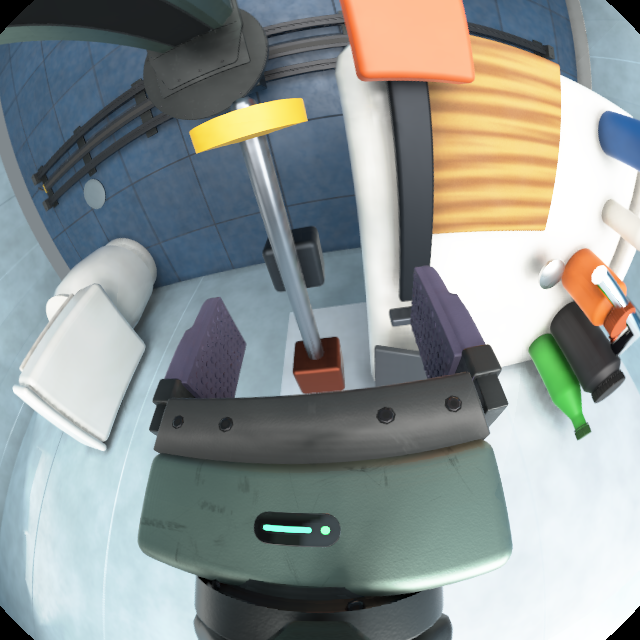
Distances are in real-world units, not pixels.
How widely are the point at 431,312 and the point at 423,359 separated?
3.0 centimetres

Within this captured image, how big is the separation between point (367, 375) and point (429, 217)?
1.205 ft

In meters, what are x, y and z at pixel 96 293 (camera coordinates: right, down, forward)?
(-0.814, -0.097, 0.692)

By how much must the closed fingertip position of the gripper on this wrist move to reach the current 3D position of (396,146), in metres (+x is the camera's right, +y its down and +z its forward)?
(0.062, -0.136, 0.040)

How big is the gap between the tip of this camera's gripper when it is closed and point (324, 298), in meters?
0.856

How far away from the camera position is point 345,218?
43.62 inches

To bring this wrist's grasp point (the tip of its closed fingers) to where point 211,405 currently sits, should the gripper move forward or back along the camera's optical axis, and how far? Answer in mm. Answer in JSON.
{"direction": "back", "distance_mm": 61}

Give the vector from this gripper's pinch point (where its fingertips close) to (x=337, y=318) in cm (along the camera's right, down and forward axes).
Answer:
(4.4, 0.1, 51.8)

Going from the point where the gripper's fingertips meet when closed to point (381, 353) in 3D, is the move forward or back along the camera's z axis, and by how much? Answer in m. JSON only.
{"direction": "forward", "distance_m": 0.193}

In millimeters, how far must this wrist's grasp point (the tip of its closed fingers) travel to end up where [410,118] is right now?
170

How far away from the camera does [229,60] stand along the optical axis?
1.483ft

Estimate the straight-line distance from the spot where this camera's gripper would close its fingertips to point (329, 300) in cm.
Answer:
84.2

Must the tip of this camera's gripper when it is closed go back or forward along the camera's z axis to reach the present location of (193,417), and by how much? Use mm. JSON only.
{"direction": "back", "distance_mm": 64}

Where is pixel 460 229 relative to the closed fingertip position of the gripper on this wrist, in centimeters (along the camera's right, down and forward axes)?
(15.6, -9.5, 11.5)

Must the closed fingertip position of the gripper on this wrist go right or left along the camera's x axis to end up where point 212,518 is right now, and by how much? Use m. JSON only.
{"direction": "left", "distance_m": 0.025}

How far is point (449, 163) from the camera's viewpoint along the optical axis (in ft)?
0.644

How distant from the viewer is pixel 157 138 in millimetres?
779

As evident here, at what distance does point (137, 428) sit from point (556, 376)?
45.40 inches

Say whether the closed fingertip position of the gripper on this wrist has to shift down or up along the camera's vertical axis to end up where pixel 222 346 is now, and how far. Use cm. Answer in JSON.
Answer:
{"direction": "down", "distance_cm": 1.8}

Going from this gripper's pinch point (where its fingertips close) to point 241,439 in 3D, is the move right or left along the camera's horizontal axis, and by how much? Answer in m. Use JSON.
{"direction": "left", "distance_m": 0.020}
